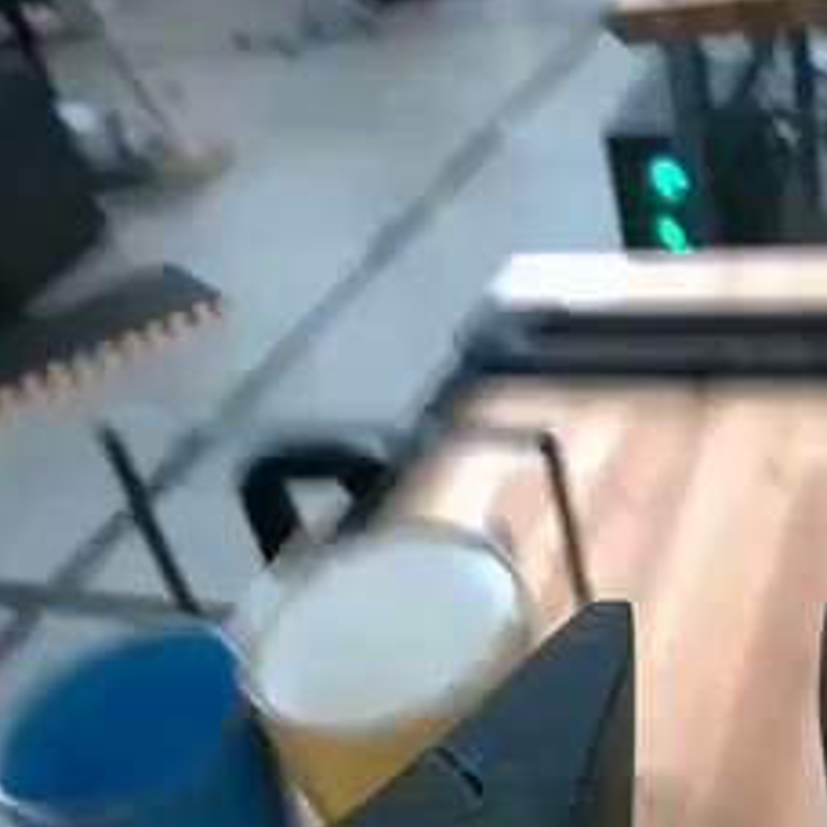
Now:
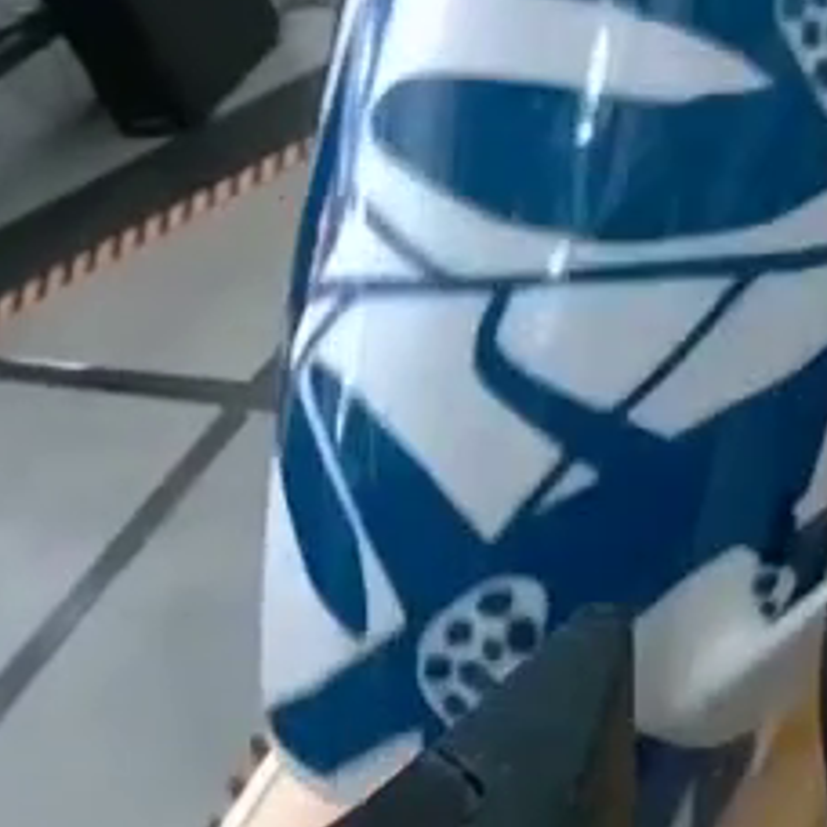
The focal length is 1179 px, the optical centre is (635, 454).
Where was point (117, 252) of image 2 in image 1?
out of view
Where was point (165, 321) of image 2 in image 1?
out of view
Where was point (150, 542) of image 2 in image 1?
out of view
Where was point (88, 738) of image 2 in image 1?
out of view
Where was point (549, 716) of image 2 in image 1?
on the gripper
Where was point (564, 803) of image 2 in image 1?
on the gripper
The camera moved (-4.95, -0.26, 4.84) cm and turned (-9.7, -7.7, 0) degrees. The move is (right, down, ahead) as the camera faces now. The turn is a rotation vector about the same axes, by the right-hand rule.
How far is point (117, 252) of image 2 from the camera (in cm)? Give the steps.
Match in image 1: out of view, so can't triangulate
Depth ≈ 293.7 cm
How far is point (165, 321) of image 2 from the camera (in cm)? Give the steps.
Match in image 1: out of view, so can't triangulate
Depth ≈ 260.6 cm
